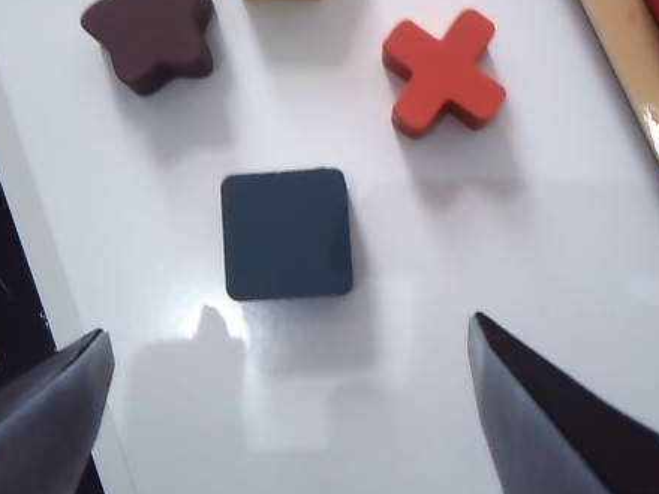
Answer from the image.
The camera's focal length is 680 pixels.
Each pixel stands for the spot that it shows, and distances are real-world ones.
Q1. Please estimate how far the spot at (x=208, y=192) lies from the spot at (x=220, y=142).
A1. The direct distance between the spot at (x=208, y=192) and the spot at (x=220, y=142) works out to 1.4 cm.

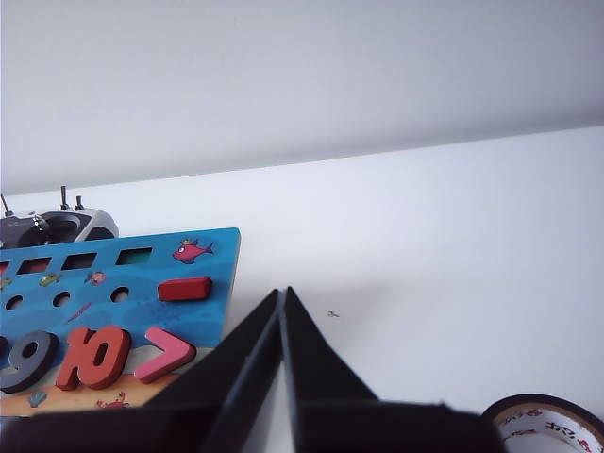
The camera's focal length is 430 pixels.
Q2. Please estimate how far the spot at (x=151, y=31) lies from the spot at (x=486, y=190).
A2. The direct distance between the spot at (x=151, y=31) and the spot at (x=486, y=190) works out to 43.4 cm.

